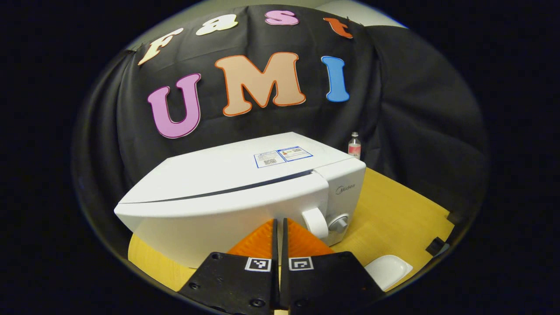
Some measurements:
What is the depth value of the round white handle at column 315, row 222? 13.7 cm
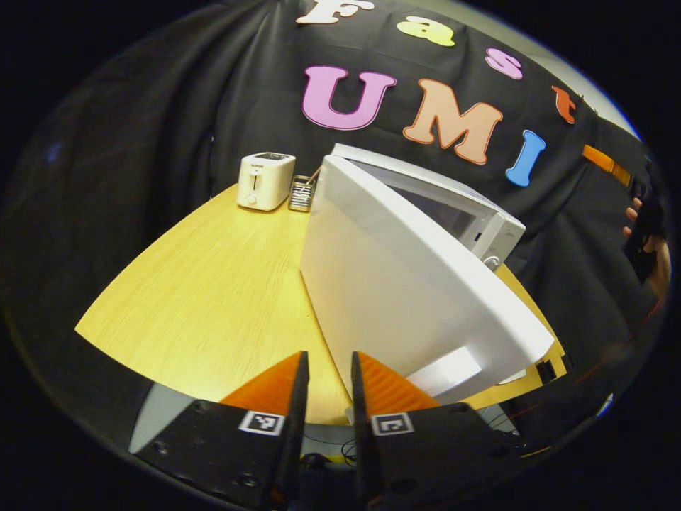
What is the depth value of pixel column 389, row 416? 6.6 cm
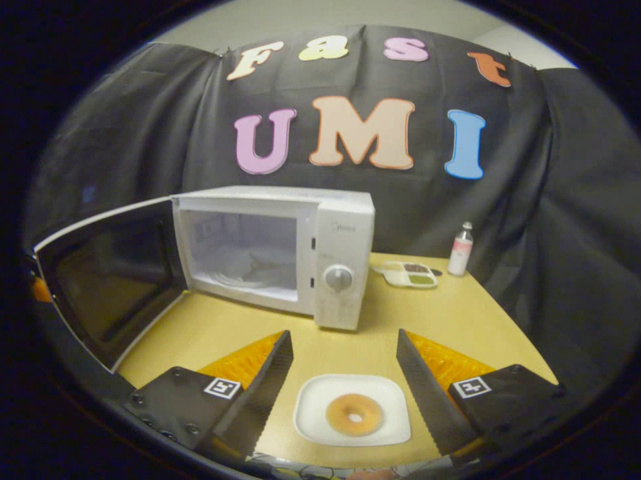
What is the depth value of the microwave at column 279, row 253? 62.6 cm
